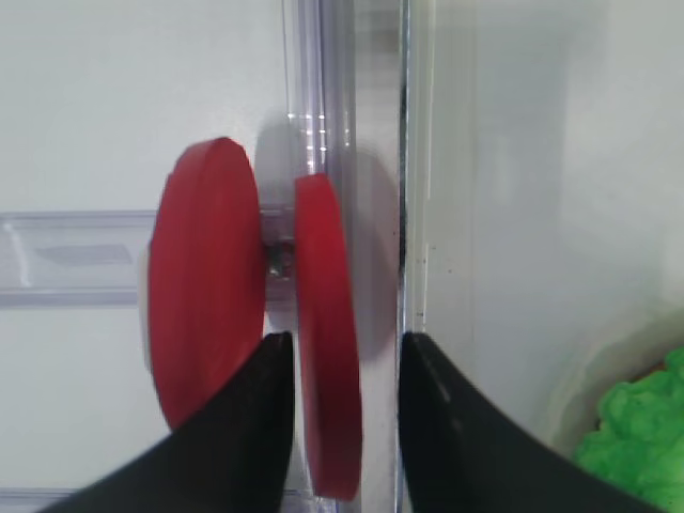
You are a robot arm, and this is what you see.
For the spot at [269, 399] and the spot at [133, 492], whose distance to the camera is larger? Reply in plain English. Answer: Depth comparison of the spot at [269, 399] and the spot at [133, 492]: the farther is the spot at [269, 399].
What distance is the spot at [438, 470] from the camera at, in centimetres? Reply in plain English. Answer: Measured from the camera, the spot at [438, 470] is 8.2 centimeters away.
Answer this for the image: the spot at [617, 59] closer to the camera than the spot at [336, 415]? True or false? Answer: False.
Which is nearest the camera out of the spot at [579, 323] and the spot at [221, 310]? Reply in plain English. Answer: Out of the spot at [579, 323] and the spot at [221, 310], closest to the camera is the spot at [221, 310].
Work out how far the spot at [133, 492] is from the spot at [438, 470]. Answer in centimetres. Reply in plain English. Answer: A straight line from the spot at [133, 492] to the spot at [438, 470] would be 4.5 centimeters long.
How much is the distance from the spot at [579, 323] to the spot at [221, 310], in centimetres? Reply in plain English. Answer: The real-world distance between the spot at [579, 323] and the spot at [221, 310] is approximately 13.0 centimeters.
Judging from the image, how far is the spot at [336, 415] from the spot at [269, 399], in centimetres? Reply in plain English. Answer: Measured point to point, the spot at [336, 415] and the spot at [269, 399] are 2.2 centimeters apart.
